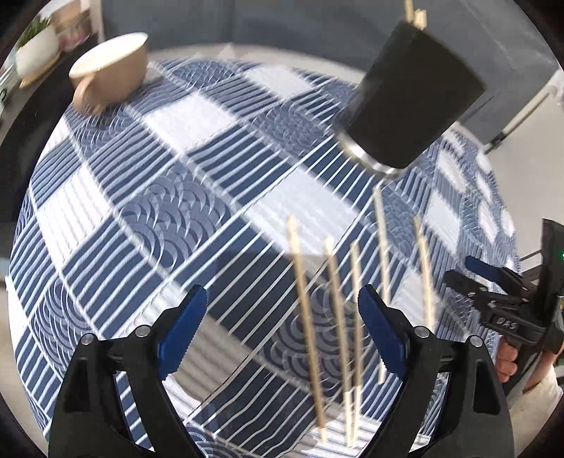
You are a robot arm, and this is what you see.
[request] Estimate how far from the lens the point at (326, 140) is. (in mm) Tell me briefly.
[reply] Somewhere near 224 millimetres.
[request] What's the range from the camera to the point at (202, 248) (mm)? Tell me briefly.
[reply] About 147 millimetres.
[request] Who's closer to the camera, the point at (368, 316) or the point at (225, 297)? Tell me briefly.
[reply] Closer: the point at (368, 316)
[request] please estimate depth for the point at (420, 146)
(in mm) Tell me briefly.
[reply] About 182 millimetres from the camera.
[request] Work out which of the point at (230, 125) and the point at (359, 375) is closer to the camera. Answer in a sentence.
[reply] The point at (359, 375) is closer.
